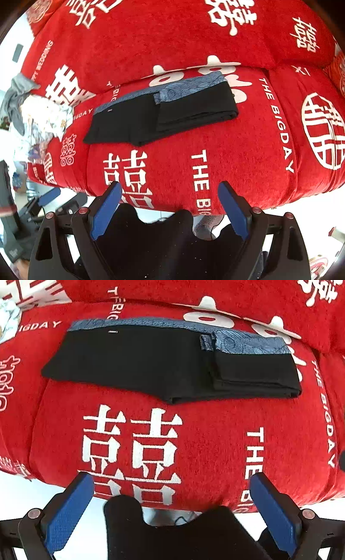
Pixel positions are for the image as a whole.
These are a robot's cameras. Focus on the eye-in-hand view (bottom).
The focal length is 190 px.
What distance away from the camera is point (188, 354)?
15.59 inches

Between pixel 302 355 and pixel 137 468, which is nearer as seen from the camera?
pixel 137 468

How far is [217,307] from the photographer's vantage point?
42.7 cm

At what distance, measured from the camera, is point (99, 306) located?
471mm

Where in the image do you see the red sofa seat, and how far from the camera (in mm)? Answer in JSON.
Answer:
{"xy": [201, 442], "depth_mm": 369}

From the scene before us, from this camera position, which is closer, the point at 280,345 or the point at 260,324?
the point at 280,345

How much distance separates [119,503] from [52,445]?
7.73 inches

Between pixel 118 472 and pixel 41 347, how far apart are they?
16.61 inches

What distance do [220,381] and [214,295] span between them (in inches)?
9.95

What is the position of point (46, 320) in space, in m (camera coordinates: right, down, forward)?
(-0.409, -0.322, 0.453)

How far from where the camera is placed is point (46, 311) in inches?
18.03

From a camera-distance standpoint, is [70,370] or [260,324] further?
[260,324]

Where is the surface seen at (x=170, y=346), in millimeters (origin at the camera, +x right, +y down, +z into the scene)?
(-5, -162, 399)

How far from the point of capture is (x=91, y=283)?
1.329 feet

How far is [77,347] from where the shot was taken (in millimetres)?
388

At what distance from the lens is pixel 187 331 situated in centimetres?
41.3

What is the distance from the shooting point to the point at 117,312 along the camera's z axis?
461mm

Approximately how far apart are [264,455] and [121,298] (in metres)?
0.551
